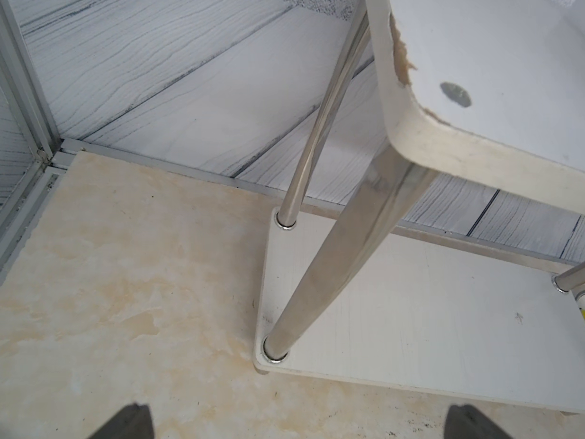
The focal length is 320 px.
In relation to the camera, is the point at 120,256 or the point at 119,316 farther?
the point at 120,256

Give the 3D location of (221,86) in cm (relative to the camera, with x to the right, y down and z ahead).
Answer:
(-9.1, -15.9, 41.5)

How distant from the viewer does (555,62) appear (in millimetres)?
158

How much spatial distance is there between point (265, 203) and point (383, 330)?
247 mm

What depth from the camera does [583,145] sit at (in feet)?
0.388

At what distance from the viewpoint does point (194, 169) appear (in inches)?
19.88

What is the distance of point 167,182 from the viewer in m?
0.472

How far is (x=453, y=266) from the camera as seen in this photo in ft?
1.503

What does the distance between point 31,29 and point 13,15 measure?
1.7 centimetres

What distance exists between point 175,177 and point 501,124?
44.7cm

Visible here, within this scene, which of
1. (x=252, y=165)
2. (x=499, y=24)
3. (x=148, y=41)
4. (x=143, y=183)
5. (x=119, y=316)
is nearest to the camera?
(x=499, y=24)

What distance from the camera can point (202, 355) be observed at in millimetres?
360

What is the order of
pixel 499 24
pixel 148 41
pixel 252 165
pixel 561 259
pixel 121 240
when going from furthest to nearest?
pixel 561 259
pixel 252 165
pixel 121 240
pixel 148 41
pixel 499 24

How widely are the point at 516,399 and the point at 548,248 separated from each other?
1.312 feet

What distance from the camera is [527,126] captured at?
11.3cm

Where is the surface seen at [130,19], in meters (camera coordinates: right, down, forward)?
(-0.182, -0.208, 0.363)

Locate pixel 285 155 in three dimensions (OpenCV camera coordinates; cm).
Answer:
(-1.0, -8.9, 48.9)

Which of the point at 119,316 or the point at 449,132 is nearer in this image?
the point at 449,132

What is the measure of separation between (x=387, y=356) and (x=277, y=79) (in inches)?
13.30

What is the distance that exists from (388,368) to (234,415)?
176 mm

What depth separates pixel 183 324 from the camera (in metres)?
0.370

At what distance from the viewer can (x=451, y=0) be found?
164 mm

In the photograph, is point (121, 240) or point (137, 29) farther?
point (121, 240)
